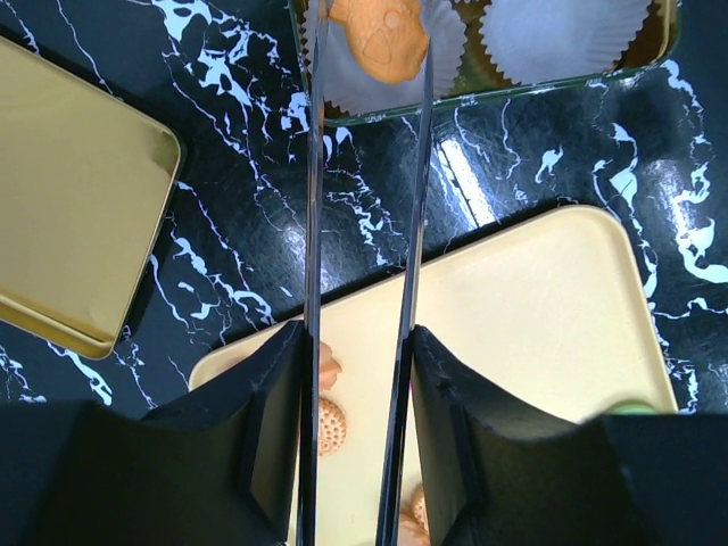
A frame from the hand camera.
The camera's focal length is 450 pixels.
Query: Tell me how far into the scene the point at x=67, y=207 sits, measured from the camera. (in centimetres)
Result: 28.8 centimetres from the camera.
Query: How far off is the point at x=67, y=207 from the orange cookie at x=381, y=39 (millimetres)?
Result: It's about 231 millimetres.
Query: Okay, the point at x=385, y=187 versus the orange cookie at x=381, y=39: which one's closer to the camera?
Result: The orange cookie at x=381, y=39 is nearer the lens.
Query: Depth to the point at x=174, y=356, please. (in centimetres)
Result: That's 32.0 centimetres.
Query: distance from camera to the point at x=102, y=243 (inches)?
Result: 11.6 inches or so.
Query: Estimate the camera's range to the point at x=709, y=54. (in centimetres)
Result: Roughly 24.1 centimetres.
